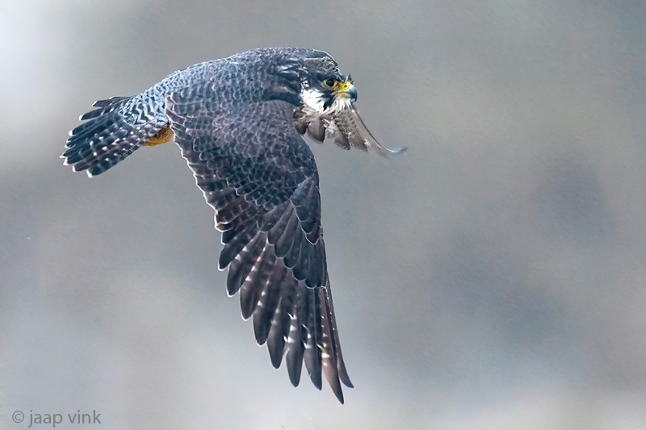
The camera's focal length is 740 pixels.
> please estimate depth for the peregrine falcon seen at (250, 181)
899 mm
